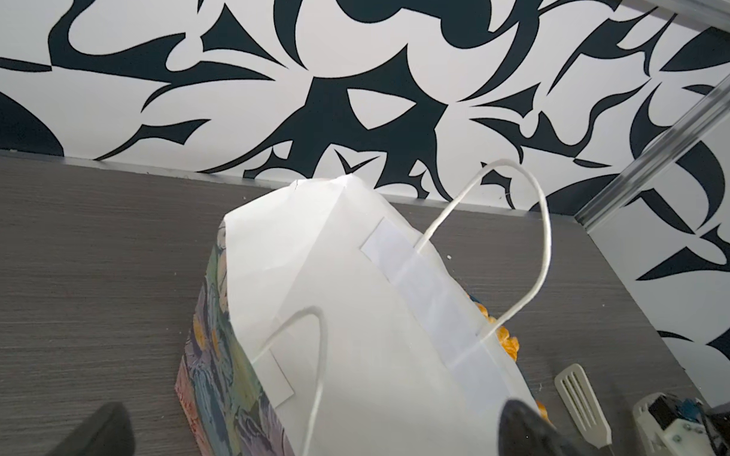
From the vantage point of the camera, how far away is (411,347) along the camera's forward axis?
315mm

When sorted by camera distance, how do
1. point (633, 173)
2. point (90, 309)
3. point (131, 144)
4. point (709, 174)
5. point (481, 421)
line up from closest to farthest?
point (481, 421)
point (90, 309)
point (131, 144)
point (709, 174)
point (633, 173)

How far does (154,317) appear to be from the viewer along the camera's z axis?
0.445 m

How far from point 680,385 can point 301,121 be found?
0.733 meters

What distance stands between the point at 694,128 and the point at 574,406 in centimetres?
54.6

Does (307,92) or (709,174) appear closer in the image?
(307,92)

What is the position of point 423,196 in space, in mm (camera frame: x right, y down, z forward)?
(108, -60, 804)

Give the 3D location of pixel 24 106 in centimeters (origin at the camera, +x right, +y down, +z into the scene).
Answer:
(-44.9, -15.0, 46.4)

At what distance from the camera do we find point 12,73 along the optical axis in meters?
0.432

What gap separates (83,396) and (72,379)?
0.067 ft

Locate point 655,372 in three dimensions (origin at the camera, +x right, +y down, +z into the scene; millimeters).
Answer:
(463, 216, 746)

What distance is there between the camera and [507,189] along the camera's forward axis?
861mm

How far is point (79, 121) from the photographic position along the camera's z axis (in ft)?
1.642

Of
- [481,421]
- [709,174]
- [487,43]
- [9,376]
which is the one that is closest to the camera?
[481,421]

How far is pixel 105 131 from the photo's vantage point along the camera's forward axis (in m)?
0.523

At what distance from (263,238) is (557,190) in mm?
783

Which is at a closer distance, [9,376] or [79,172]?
[9,376]

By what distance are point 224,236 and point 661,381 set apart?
30.82 inches

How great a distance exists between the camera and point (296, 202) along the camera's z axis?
287 millimetres

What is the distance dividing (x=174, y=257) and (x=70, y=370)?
0.164m

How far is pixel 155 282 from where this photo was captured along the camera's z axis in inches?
18.46

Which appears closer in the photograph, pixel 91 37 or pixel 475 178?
pixel 91 37

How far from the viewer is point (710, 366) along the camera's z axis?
81.6 centimetres
